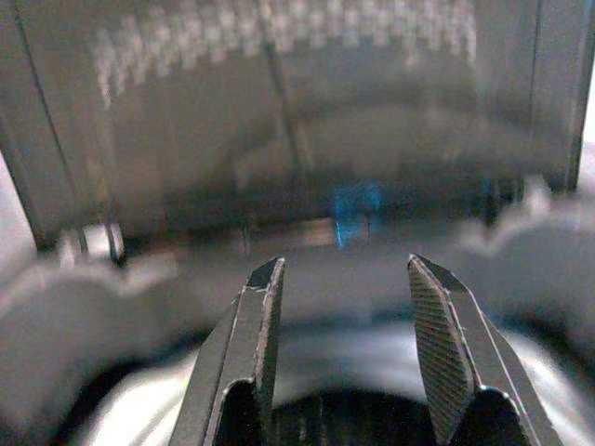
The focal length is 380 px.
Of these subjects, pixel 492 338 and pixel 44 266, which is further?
pixel 44 266

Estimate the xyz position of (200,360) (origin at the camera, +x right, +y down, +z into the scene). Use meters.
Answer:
(-0.019, 0.026, 0.072)

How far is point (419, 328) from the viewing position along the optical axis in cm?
9.9

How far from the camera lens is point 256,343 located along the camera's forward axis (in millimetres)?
73

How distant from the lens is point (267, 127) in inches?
11.36

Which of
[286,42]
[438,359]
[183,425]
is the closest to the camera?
[183,425]

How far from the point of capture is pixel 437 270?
96 millimetres

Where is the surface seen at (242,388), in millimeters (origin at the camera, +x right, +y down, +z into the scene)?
(-10, 29, 67)

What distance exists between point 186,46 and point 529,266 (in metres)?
0.30

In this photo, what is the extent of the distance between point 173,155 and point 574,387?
1.168 feet

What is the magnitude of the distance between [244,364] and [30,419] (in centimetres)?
26.5

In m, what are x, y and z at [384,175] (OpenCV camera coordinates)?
(0.067, -0.037, 0.301)

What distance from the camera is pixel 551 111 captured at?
288mm

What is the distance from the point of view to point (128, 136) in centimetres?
29.1

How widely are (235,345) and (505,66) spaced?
0.965 ft

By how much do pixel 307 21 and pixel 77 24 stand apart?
157mm

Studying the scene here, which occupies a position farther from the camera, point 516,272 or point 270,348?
point 516,272

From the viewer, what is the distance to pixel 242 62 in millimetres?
268

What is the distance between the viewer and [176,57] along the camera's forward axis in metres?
0.27

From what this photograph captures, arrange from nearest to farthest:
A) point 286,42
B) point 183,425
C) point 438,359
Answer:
point 183,425 → point 438,359 → point 286,42

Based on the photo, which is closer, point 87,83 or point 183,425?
point 183,425

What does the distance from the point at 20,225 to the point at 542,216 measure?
0.41 m

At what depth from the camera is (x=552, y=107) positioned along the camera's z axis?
0.941ft
